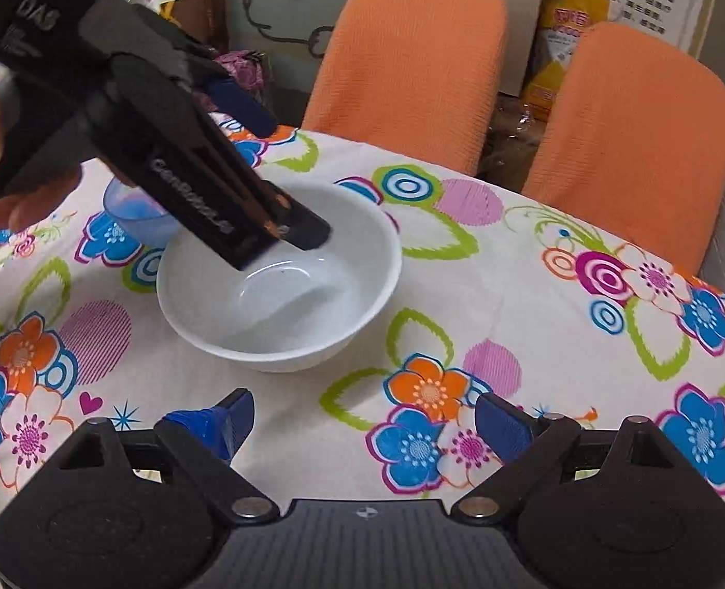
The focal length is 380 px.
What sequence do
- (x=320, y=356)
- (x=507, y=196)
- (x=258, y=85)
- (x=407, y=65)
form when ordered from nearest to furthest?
(x=320, y=356) < (x=507, y=196) < (x=407, y=65) < (x=258, y=85)

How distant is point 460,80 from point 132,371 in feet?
2.122

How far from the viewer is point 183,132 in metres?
0.108

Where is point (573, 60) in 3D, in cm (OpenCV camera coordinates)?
(36.8, -41.4, 51.3)

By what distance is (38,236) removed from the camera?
266mm

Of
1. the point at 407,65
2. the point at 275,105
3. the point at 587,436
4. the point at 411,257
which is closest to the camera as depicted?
the point at 587,436

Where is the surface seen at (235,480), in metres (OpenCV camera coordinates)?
(-0.024, 0.034, 0.063)

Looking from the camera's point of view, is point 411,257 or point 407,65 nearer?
point 411,257

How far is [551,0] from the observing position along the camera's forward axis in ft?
2.243

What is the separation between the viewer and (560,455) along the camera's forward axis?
7.1 centimetres

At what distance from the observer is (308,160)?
321 mm

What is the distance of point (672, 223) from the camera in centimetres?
53.9

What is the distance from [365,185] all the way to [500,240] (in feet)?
0.370

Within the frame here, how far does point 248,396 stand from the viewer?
0.427ft

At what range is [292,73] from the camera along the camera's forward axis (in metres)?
1.371

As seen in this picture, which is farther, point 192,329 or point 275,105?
point 275,105

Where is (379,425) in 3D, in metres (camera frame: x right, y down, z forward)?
(0.008, 0.063, 0.179)

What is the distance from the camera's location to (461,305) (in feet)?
0.738

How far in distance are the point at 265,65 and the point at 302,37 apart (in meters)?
0.188

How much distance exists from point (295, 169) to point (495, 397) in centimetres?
25.5

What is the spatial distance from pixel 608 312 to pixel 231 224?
0.234 m

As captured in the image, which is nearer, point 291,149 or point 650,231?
point 291,149

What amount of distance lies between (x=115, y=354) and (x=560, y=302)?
0.922 ft
